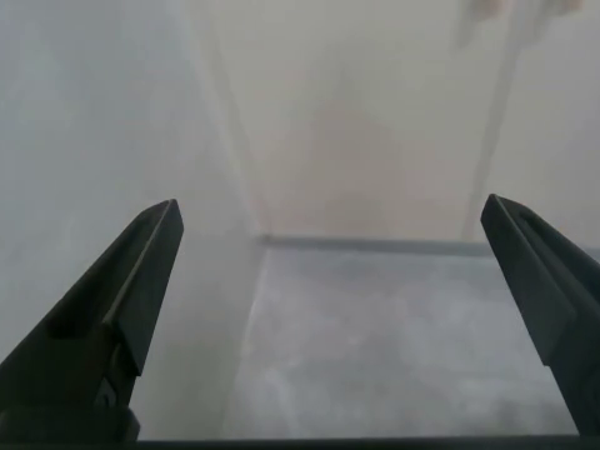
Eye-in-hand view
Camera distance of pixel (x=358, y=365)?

From the lens, pixel (x=358, y=365) is about 78.6 cm away.

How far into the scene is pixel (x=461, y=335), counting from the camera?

The estimated depth of pixel (x=461, y=335) from the camera is 79.7 cm.

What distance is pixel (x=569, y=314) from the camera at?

Along the camera's viewing axis, pixel (x=569, y=314) is 7.9 cm out.

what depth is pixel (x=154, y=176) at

Looking through the camera, pixel (x=154, y=176) is about 52.1 cm away.

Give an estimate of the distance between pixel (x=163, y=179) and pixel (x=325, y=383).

Measured in 3D, the distance from pixel (x=163, y=179) to pixel (x=325, y=383) is 49.0 cm.

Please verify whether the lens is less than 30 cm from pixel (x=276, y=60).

No

